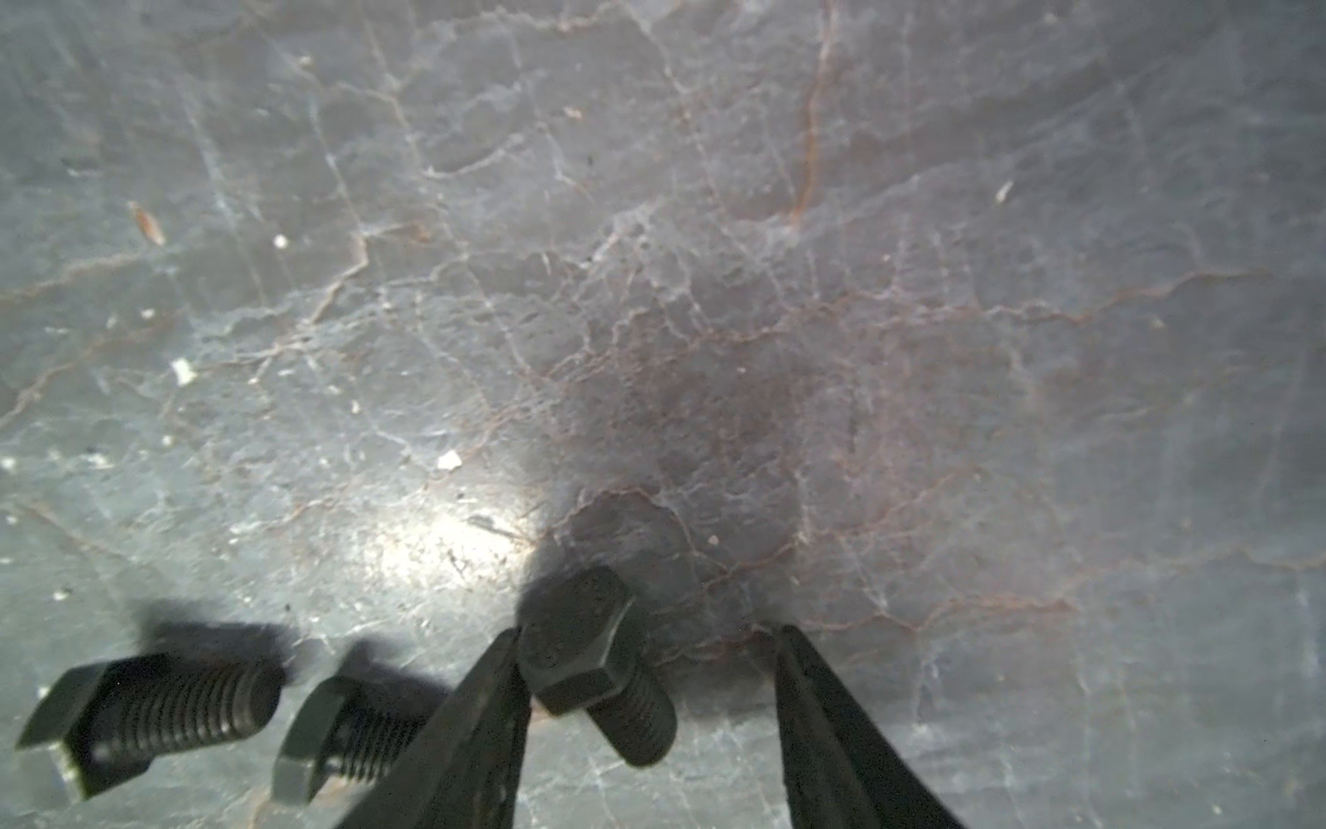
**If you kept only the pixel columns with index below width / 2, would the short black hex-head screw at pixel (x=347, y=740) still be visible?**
yes

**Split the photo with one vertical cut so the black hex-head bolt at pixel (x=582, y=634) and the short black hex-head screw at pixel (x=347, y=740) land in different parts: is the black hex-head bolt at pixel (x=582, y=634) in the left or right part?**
right

